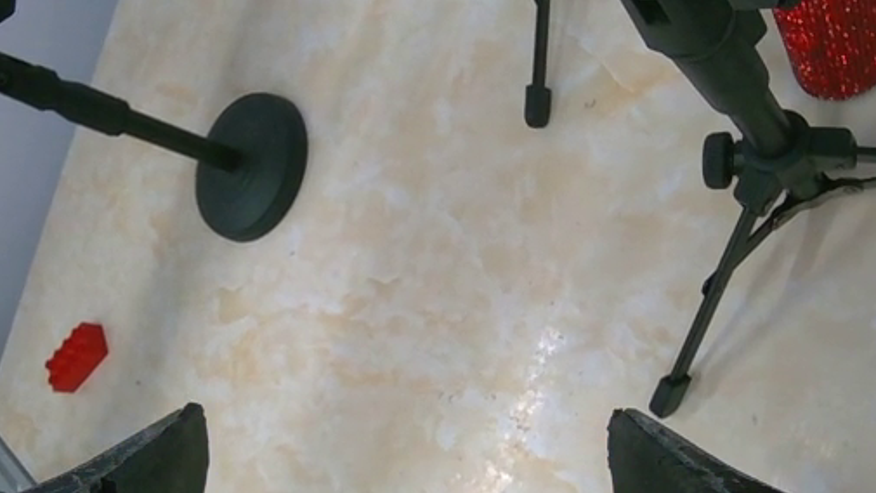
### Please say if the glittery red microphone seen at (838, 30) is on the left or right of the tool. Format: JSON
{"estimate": "right"}

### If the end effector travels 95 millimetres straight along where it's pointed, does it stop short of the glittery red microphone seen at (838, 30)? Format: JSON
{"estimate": true}

